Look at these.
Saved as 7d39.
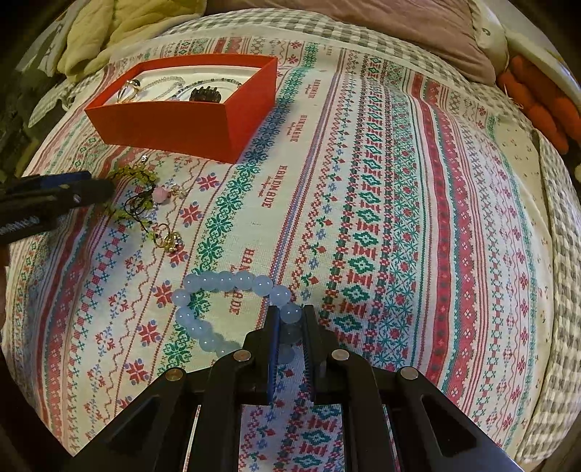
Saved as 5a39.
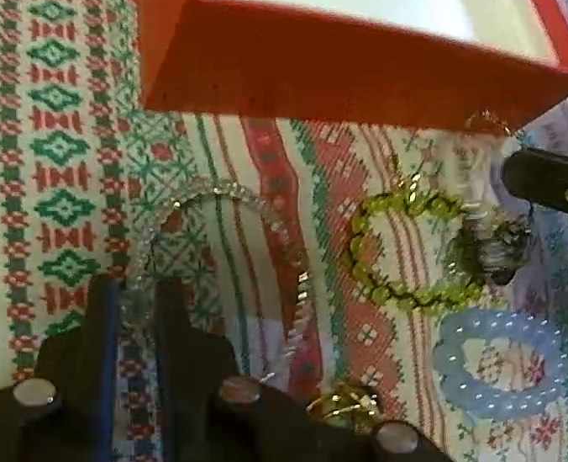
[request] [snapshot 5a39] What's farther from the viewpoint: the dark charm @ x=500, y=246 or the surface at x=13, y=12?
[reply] dark charm @ x=500, y=246
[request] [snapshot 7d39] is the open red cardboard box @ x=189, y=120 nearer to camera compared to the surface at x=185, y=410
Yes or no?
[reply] no
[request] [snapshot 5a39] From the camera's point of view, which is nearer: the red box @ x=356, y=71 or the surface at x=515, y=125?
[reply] red box @ x=356, y=71
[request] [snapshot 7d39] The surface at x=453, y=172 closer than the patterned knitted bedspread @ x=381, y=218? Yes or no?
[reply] no
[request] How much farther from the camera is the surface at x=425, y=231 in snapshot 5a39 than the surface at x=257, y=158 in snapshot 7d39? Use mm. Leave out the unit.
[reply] 29
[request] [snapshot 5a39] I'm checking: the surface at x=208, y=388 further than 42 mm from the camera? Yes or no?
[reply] yes
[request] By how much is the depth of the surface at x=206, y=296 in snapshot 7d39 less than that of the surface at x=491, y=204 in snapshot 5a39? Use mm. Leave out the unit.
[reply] 87
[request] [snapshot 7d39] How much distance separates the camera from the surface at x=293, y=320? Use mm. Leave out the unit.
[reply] 120
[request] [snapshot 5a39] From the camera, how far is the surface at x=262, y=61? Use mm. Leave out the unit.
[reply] 139
